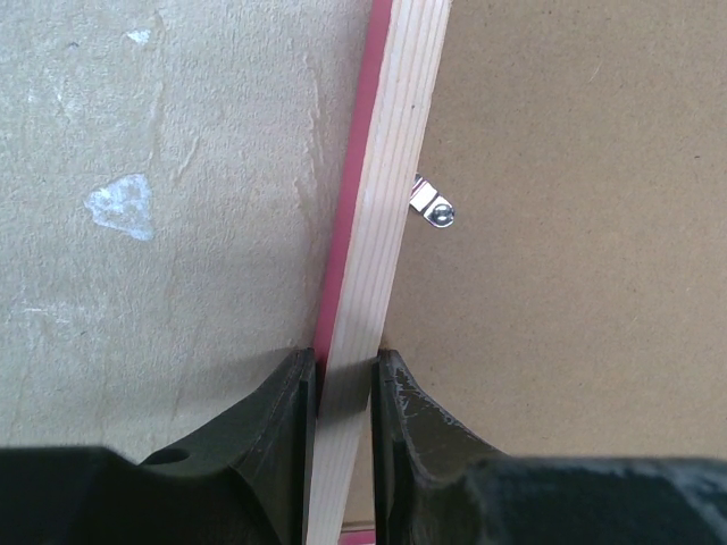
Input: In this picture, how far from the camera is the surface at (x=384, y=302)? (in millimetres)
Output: Somewhere near 144 mm.
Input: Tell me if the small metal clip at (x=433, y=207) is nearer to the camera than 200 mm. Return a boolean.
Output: true
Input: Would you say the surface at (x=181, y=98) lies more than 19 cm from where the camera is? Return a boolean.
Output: false
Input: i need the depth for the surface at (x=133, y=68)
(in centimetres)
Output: 11.8 cm or so.
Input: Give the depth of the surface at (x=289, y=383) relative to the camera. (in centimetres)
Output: The surface at (x=289, y=383) sits about 11.2 cm away.
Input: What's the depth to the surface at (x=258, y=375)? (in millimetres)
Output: It's about 152 mm away.
